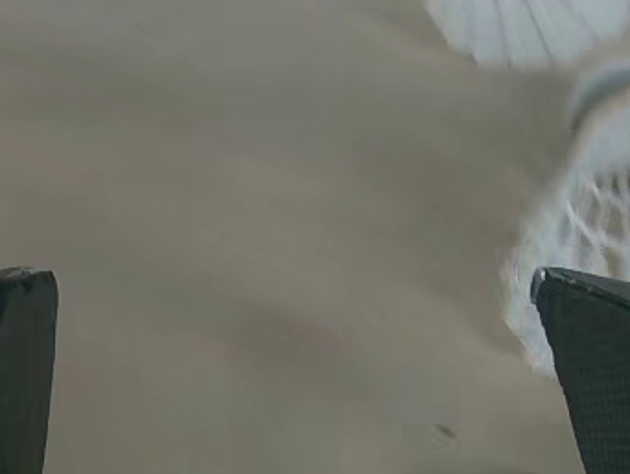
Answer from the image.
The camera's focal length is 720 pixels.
The depth at the spot at (557, 299) is 10.1 centimeters.
From the lens, the spot at (606, 312) is about 8.8 centimeters away.
The additional distance from the camera to the spot at (513, 176), beyond the spot at (444, 410), is 5.1 centimeters.
The range from the camera to the spot at (608, 0) is 21.2 centimeters.
Measured from the camera, the spot at (511, 19) is 21.6 centimeters away.
